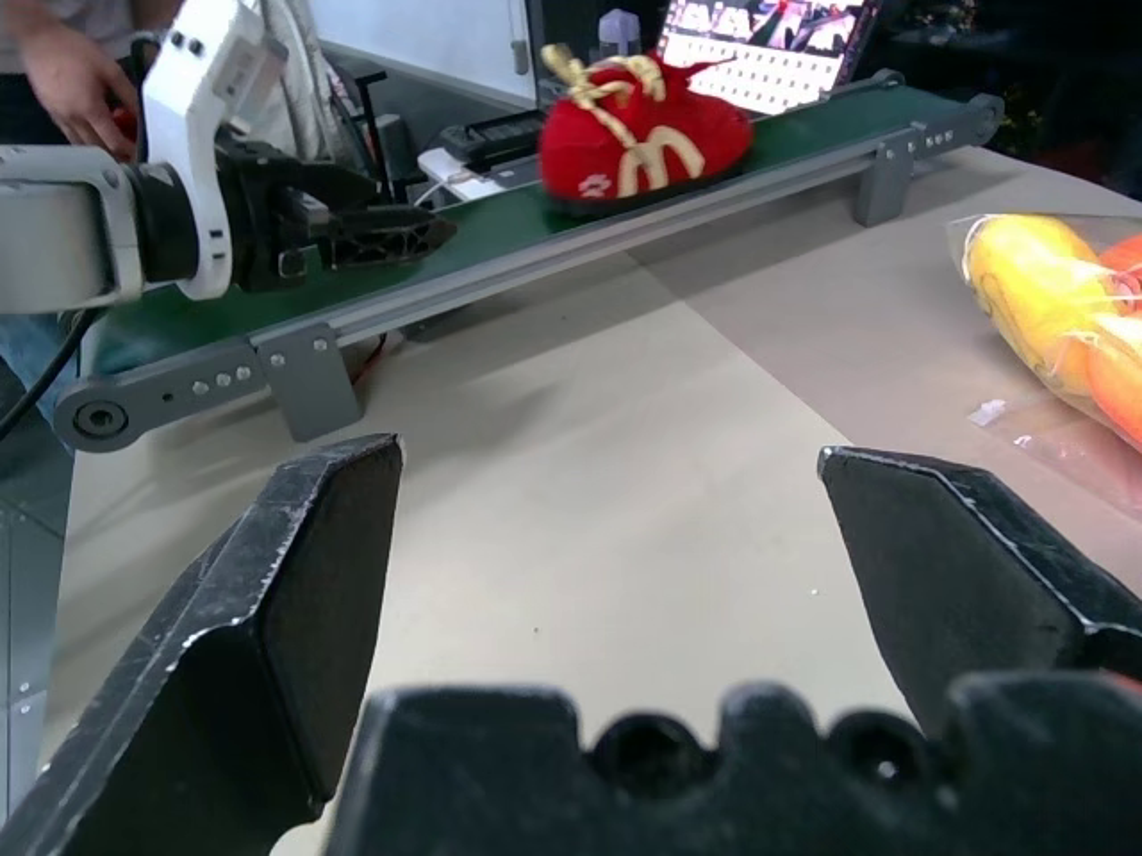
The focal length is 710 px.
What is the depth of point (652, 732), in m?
0.05
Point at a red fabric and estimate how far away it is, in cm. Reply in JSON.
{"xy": [580, 150], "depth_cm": 40.7}
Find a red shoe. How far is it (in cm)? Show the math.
Pixel: (632, 141)
Endpoints: (643, 204), (649, 58)
Span in the image = √((649 − 643)² + (204 − 58)²) = 146 px
Physical span ≈ 8.2 cm
Depth = focal length × physical span ÷ span in the image = 710 × 8.2 ÷ 146 = 39.9 cm
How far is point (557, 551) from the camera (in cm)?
33.1
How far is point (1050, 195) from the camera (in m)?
0.56
